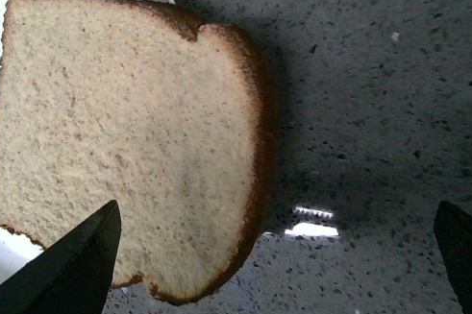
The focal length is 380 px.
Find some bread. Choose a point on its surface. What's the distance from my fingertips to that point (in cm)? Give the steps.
Where the fingertips would meet: pixel (268, 211), depth ≈ 10.0 cm
Bread: pixel (135, 104), depth ≈ 13.4 cm
Ahead = object depth − fingertip depth = 13.4 − 10.0 = 3.4 cm
Right of the fingertips ≈ -4.4 cm
Down from the fingertips ≈ -3.0 cm
Total distance = √(ahead² + right² + down²) = √(3.4² + (-4.4)² + (-3.0)²) = 6.3 cm
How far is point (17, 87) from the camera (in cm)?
16.7
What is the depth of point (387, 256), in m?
0.136
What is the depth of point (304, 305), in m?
0.146
